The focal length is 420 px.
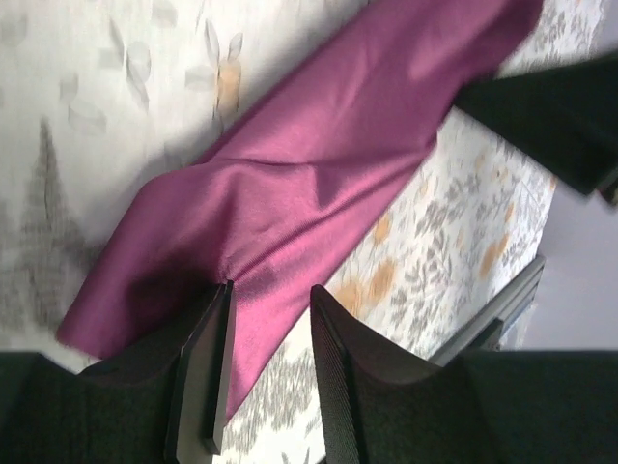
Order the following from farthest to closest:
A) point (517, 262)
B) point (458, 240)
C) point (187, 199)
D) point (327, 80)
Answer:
point (517, 262) > point (458, 240) > point (327, 80) > point (187, 199)

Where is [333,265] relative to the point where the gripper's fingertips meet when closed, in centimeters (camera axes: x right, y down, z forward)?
(2.6, -0.5, 4.6)

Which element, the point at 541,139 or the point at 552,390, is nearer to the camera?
the point at 552,390

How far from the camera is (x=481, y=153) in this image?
0.329 metres

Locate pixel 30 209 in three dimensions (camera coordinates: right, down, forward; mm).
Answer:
(-69, -6, 97)

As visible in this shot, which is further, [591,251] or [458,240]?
[591,251]

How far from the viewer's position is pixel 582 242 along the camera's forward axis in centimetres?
65.7

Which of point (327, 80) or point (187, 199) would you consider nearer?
point (187, 199)

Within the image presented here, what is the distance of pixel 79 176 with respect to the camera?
0.104 metres

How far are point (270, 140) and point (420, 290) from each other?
209mm

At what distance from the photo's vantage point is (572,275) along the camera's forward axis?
679 mm

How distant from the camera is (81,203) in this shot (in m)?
0.106

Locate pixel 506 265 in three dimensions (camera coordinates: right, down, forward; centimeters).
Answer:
(22.8, 3.9, 50.1)

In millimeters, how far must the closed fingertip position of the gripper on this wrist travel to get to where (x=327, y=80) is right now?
79

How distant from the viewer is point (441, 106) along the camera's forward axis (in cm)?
21.4

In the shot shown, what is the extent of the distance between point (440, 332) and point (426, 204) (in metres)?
0.157

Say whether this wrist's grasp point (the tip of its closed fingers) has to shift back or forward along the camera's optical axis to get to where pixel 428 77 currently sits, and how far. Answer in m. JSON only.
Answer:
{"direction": "forward", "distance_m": 0.051}

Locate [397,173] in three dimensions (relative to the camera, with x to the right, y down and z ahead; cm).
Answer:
(4.2, -2.8, 20.4)

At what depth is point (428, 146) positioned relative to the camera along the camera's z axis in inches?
8.60

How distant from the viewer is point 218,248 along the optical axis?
0.142 metres

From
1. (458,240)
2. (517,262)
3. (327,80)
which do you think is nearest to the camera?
(327,80)

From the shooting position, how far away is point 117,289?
0.382 ft

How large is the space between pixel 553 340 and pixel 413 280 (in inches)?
21.70

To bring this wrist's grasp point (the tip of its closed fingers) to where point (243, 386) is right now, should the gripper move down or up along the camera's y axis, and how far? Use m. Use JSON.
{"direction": "down", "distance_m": 0.044}

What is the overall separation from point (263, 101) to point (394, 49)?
0.071 meters

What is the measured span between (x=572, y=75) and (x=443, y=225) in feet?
0.443

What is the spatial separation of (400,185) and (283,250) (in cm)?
7.8
